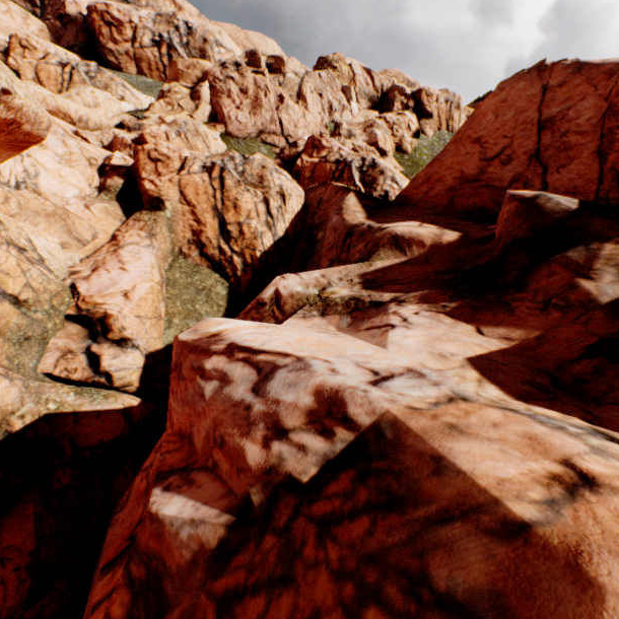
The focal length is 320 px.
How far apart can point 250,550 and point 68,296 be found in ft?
49.7

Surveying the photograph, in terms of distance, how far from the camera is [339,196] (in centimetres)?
2391

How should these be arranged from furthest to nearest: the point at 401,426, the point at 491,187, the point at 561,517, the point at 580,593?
the point at 491,187
the point at 401,426
the point at 561,517
the point at 580,593

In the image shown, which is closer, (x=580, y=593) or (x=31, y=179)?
(x=580, y=593)

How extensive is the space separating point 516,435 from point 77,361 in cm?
1588

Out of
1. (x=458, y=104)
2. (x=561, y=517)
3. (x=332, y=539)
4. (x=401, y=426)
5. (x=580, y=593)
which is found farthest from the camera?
(x=458, y=104)

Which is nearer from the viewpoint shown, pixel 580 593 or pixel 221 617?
pixel 580 593

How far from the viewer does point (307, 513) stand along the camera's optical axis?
12.0 feet

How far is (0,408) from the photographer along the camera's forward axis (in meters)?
10.7

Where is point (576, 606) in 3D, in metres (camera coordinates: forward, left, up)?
(1.84, -1.51, -1.67)

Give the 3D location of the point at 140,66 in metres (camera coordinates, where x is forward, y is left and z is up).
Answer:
(72.72, 38.04, 54.87)

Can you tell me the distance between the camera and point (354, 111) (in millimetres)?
45714

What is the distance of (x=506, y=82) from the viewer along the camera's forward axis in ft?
70.9

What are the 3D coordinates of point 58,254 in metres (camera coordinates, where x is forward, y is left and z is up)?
(16.40, 12.56, 2.79)

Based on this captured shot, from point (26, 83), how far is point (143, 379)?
91.2 ft

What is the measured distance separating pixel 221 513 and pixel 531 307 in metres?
8.43

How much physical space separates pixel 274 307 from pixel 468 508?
35.1ft

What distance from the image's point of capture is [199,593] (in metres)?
3.75

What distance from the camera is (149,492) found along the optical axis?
306 inches

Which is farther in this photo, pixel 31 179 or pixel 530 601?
pixel 31 179

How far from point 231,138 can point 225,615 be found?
3550cm

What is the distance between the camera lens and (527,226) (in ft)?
35.2

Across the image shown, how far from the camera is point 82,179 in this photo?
20791 mm
